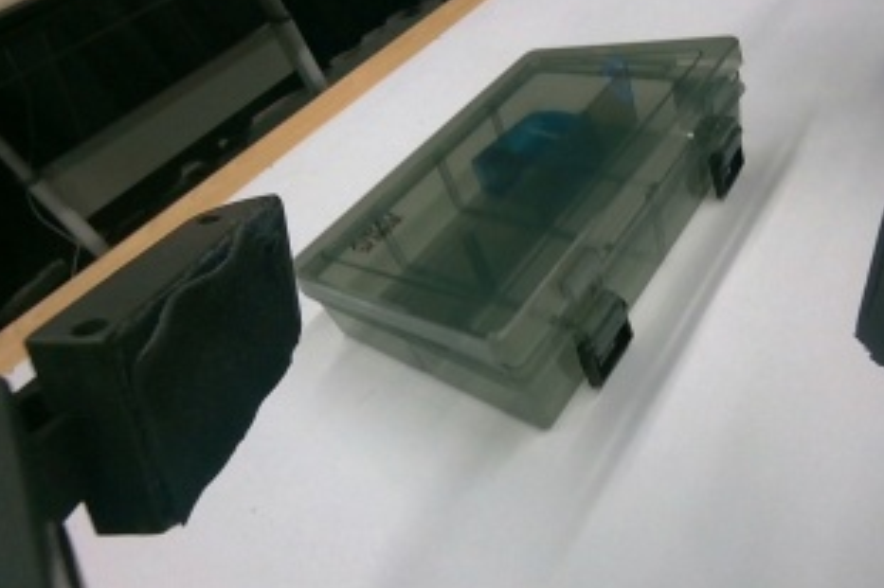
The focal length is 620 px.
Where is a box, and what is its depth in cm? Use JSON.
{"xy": [535, 222], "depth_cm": 30.4}
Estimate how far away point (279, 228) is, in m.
0.091
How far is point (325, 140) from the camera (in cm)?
47.0
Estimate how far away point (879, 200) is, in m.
0.274
